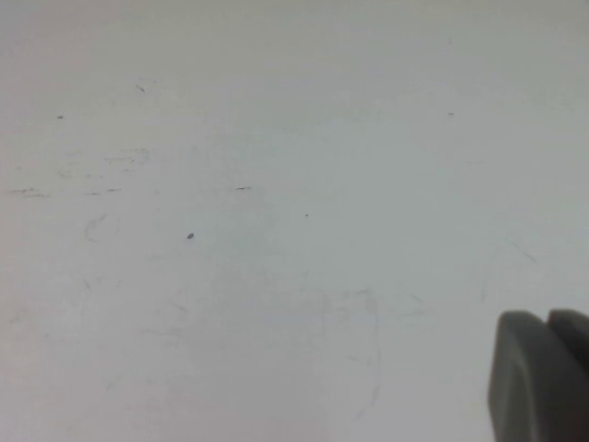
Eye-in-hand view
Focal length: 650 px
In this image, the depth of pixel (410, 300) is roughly 293 millimeters.
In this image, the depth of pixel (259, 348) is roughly 280 millimeters.
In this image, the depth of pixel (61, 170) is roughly 387 millimeters.
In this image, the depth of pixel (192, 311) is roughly 298 millimeters.
